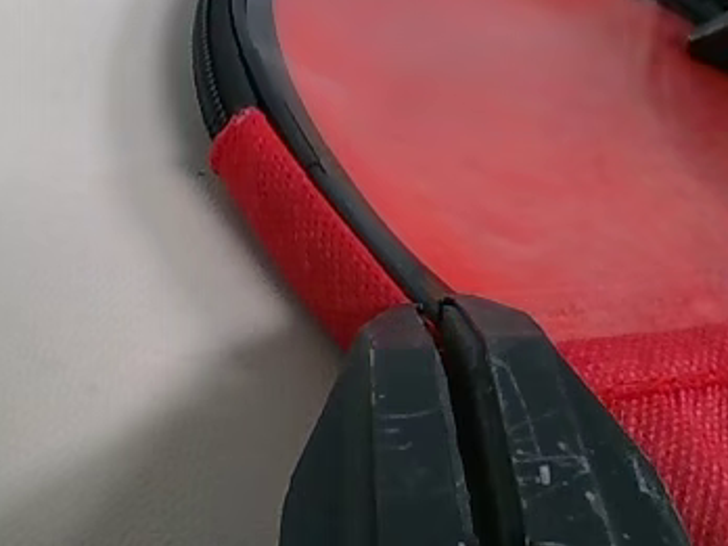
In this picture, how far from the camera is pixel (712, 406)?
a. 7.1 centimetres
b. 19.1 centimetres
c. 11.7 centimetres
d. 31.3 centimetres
c
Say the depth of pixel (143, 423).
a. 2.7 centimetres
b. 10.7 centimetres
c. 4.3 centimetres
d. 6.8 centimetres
b
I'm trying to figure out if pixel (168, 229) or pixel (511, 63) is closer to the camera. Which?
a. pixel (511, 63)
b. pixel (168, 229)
b
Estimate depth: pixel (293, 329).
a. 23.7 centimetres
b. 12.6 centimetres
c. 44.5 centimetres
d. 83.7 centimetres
b
